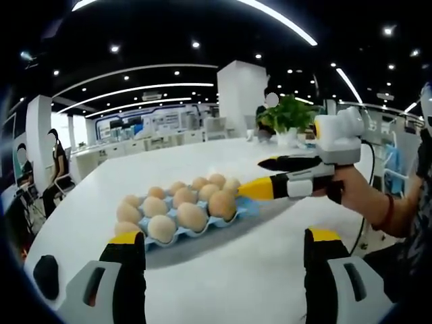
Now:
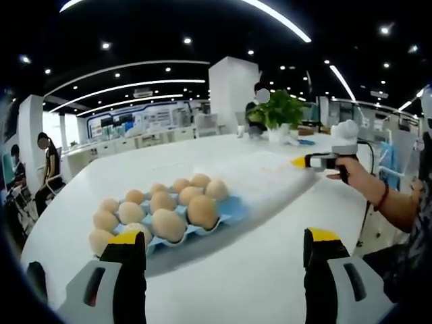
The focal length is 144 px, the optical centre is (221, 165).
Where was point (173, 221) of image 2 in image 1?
[197, 213]
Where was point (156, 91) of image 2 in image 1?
[165, 94]
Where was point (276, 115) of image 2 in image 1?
[284, 119]
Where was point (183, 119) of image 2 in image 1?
[193, 122]
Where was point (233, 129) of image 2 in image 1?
[242, 133]
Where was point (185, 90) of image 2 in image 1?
[193, 93]
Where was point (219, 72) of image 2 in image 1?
[227, 76]
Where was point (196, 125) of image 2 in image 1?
[205, 128]
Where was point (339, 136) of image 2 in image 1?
moved
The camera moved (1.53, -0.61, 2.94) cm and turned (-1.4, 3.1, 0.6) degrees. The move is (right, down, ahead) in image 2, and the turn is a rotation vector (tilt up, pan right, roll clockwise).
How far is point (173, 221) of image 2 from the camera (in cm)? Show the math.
Match in image 1: (197, 213)
Lens distortion: too large to triangulate
Depth ≈ 15.9 cm
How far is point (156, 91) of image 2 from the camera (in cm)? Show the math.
Match in image 1: (165, 94)
Lens distortion: too large to triangulate
Depth ≈ 507.1 cm
